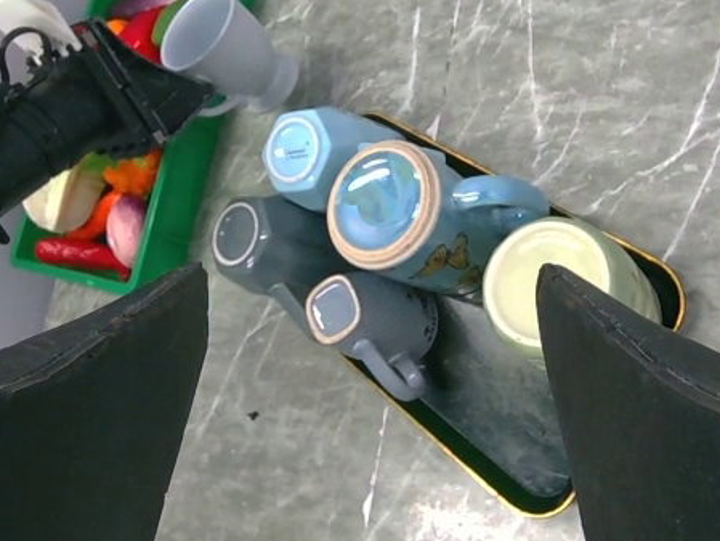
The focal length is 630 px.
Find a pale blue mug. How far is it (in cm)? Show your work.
Location: (311, 142)
Opposite edges: (275, 188), (353, 115)
Size in the image = √((353 − 275)² + (188 − 115)²) = 107 px
True size ≈ 7.7 cm
Depth = focal length × true size ÷ size in the image = 630 × 7.7 ÷ 107 = 45.3 cm
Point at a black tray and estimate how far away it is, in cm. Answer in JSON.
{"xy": [486, 406], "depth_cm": 44.1}
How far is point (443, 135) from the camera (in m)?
0.524
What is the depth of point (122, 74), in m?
0.436
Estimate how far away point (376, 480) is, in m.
0.475
